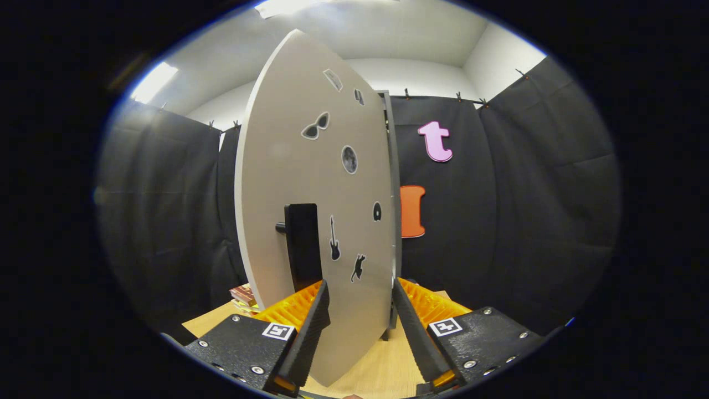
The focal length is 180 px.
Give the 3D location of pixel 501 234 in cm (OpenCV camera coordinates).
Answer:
(83.0, 18.4, 81.3)

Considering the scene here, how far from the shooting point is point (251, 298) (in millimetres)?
564

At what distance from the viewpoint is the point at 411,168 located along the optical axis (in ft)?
2.961

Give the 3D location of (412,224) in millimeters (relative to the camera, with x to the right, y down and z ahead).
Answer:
(282, 110, 941)

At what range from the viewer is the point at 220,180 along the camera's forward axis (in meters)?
0.963

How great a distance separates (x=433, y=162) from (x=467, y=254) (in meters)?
0.628

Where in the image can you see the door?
[310, 183]

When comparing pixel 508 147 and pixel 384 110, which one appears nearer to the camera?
pixel 384 110

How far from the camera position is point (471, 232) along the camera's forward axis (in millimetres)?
879

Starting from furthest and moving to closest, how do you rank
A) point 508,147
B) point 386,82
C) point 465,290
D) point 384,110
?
point 386,82
point 465,290
point 508,147
point 384,110

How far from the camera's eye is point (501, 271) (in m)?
0.780

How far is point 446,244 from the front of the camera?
2.965 ft

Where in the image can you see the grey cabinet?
[388, 188]

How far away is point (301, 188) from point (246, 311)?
799mm

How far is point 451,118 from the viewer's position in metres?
0.855

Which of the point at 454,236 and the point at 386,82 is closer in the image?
the point at 454,236

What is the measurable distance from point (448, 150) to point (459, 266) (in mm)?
765

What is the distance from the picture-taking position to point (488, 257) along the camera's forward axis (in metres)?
0.865

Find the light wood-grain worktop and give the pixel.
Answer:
(382,366)

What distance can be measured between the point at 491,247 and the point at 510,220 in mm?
227
